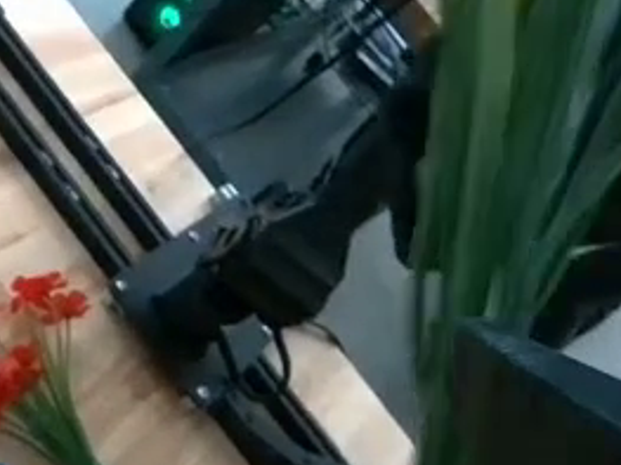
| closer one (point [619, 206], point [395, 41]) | point [619, 206] |
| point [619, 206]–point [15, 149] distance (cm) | 53.6 |
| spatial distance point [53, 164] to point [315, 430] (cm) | 32.3 |
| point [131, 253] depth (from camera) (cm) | 63.5 |
